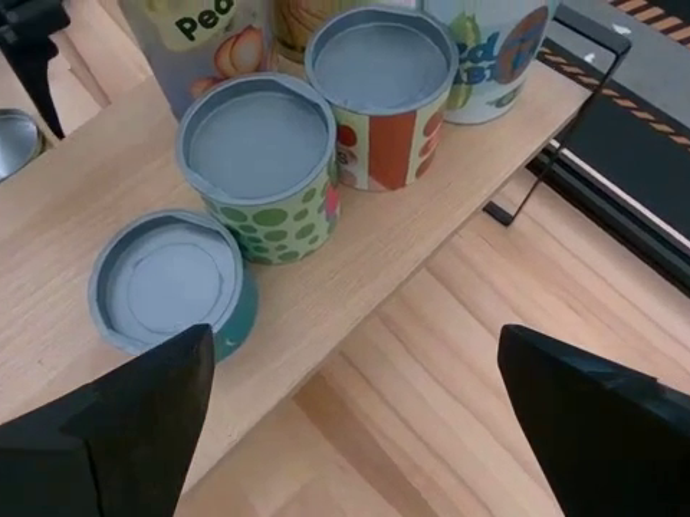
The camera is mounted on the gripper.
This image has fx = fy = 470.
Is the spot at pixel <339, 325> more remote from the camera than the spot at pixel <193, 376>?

Yes.

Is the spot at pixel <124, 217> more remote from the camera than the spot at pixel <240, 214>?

Yes.

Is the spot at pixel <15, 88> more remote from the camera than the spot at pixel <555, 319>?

Yes.

